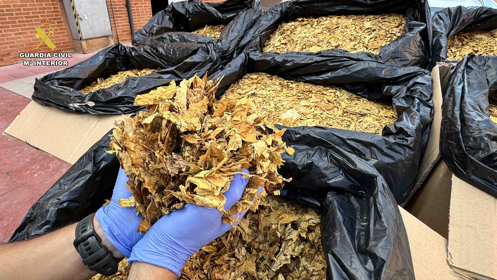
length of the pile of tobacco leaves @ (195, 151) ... 238 mm
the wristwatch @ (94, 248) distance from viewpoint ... 434 mm
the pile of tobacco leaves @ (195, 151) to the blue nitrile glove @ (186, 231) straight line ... 104 mm
